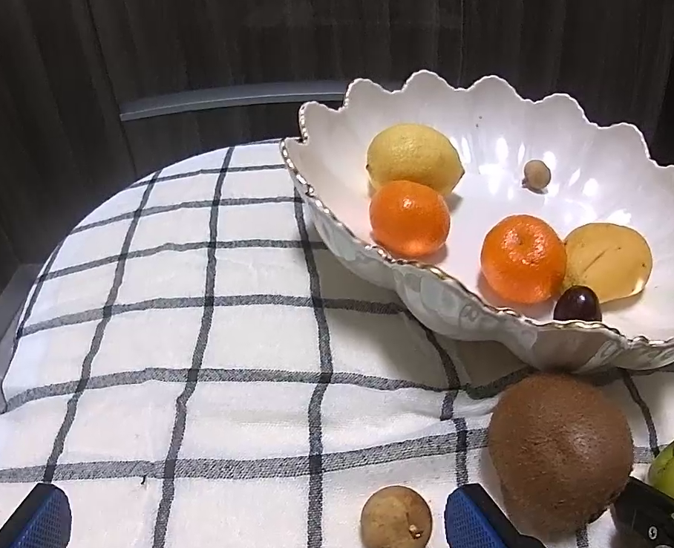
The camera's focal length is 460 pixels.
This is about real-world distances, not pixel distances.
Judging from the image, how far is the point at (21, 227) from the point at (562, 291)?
roughly 1.050 meters

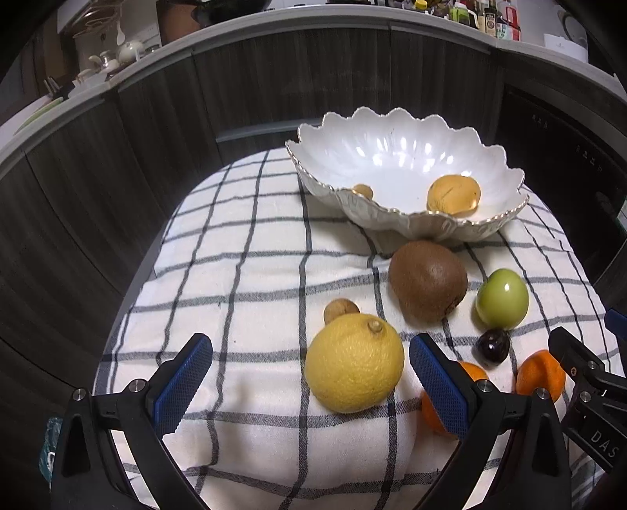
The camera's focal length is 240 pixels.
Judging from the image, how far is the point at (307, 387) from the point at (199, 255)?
roughly 0.174 meters

